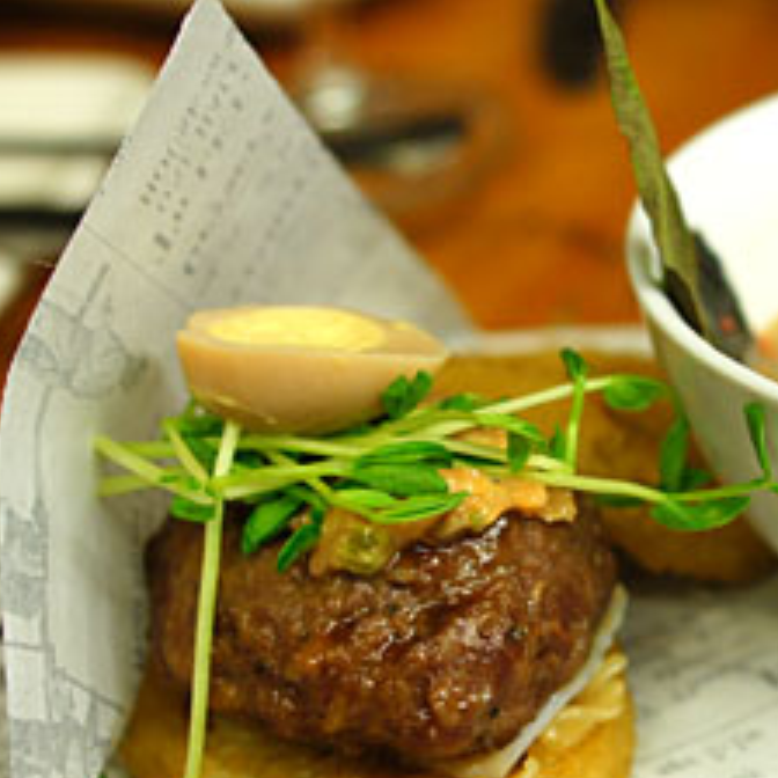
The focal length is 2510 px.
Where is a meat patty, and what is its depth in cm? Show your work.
Location: (390, 637)
Edge pixels: (151, 644), (595, 626)
Apparent size = sqrt((595 - 151)^2 + (644 - 626)^2) = 444 px
Actual size ≈ 6.4 cm
Depth = focal length * actual size / apparent size = 2510 * 6.4 / 444 = 36.2 cm
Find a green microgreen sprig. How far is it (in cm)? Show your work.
Location: (394, 498)
Edge pixels: (206, 553), (755, 408)
Apparent size = sqrt((755 - 206)^2 + (553 - 408)^2) = 568 px
Actual size ≈ 8.4 cm
Depth = focal length * actual size / apparent size = 2510 * 8.4 / 568 = 37.1 cm
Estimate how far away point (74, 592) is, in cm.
38.0
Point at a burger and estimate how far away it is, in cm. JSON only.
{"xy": [380, 616], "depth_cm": 36.1}
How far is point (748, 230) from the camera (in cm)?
43.9
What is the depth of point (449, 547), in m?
0.366
